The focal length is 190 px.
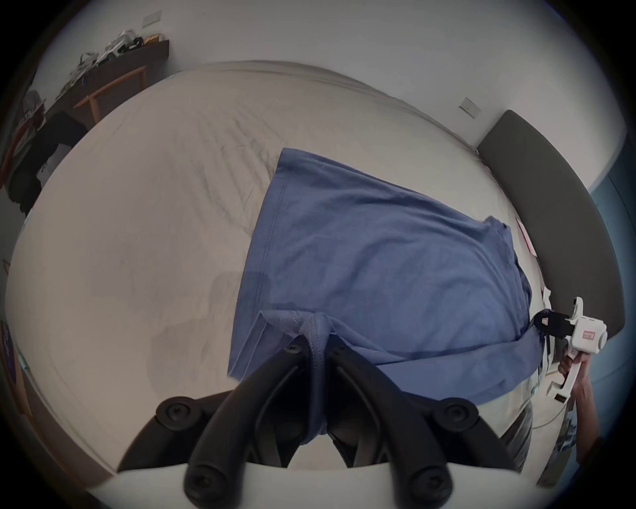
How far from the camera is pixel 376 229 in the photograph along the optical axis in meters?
0.229

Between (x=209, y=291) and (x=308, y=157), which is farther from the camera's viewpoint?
(x=308, y=157)

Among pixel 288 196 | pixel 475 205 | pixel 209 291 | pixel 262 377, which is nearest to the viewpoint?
pixel 262 377

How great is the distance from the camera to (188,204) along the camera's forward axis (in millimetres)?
176

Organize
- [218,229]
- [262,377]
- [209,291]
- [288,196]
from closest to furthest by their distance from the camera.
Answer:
[262,377]
[209,291]
[218,229]
[288,196]

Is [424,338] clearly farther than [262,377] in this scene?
Yes

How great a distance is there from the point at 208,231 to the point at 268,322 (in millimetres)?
109

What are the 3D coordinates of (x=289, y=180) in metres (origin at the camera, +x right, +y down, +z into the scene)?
(-0.037, -0.096, 0.227)

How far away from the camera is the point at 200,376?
113 millimetres

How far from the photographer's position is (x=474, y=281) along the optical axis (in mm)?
246

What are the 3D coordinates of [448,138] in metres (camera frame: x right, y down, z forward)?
(0.693, -0.625, 0.716)

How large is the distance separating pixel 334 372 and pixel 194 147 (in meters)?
0.328

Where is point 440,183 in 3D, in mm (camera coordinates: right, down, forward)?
(292, -173, 368)

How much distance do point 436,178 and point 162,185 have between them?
53.0cm

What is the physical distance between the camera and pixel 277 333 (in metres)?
0.144

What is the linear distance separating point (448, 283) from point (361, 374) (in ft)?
0.758

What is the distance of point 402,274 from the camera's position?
0.211m

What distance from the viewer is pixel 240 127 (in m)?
0.265

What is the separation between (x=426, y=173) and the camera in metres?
0.362

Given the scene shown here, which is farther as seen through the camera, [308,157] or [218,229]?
[308,157]

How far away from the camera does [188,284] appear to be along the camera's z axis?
0.143 meters

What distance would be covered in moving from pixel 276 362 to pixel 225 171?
0.760 feet
